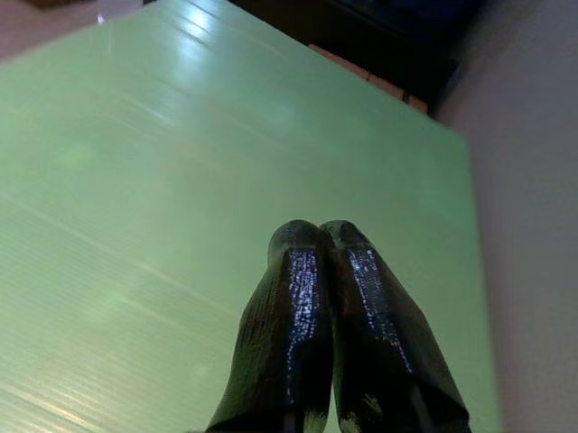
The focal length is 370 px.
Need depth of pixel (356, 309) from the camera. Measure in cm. 6.3 cm
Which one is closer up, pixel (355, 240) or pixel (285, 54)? pixel (355, 240)
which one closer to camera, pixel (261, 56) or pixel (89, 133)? pixel (89, 133)
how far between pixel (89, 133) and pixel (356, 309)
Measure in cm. 27.9 cm
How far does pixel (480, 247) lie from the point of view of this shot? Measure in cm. 36.4 cm
